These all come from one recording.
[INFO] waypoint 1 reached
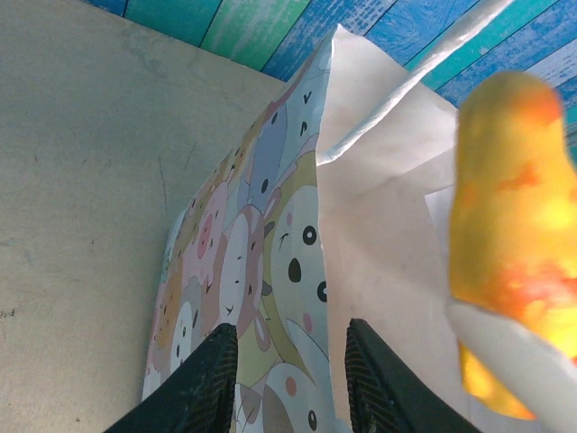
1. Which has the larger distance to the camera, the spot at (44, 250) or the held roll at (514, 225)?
the spot at (44, 250)
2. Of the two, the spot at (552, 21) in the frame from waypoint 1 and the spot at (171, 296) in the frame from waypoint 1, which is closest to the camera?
the spot at (171, 296) in the frame from waypoint 1
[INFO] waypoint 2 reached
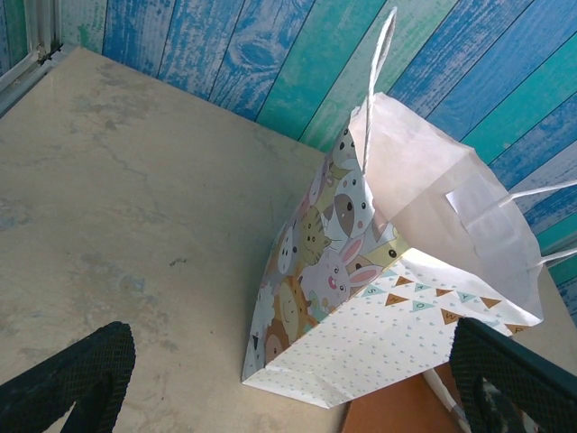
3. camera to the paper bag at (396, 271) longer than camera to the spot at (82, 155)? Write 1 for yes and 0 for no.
0
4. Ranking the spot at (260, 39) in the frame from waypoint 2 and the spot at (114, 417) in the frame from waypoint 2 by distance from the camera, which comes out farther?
the spot at (260, 39) in the frame from waypoint 2
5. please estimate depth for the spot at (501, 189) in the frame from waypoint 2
about 0.326 m
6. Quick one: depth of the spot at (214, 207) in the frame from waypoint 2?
about 0.504 m
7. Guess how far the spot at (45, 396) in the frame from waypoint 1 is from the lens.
about 0.255 m
